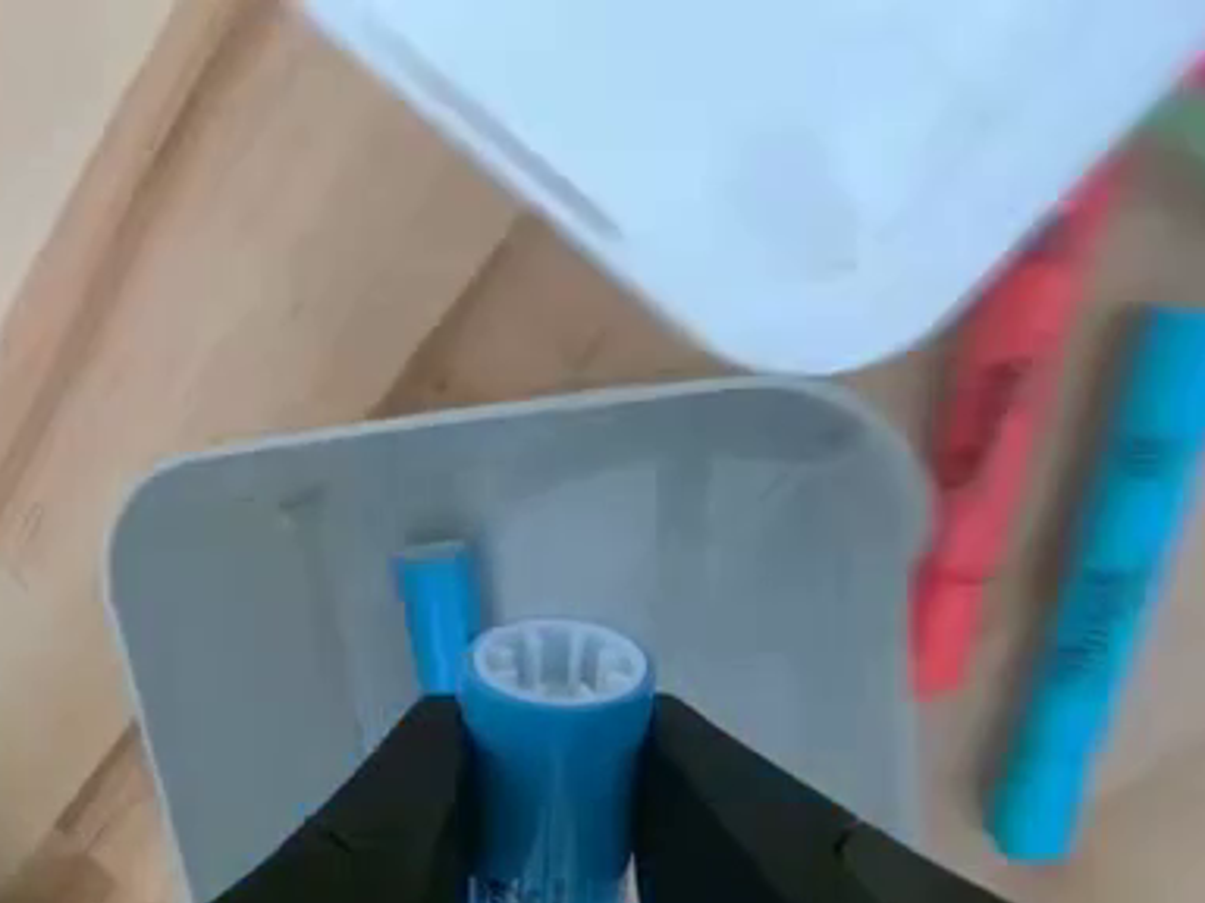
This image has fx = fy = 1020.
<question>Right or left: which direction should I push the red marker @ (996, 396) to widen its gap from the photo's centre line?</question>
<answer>right</answer>
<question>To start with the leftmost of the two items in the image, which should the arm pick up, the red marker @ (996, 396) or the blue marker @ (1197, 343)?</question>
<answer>the red marker</answer>
